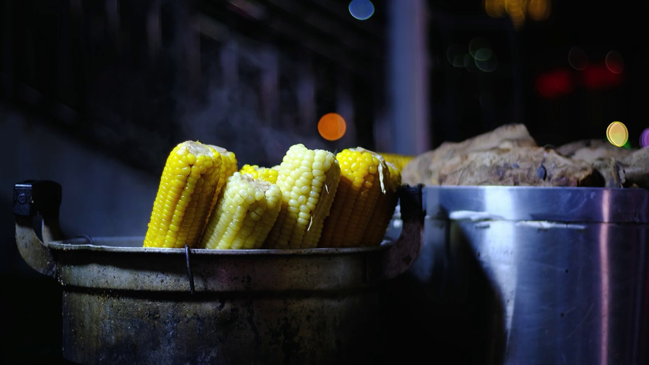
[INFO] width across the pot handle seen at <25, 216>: 40 mm
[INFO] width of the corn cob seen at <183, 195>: 48 mm
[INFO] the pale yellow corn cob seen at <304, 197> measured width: 51 mm
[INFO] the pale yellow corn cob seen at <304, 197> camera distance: 593 mm
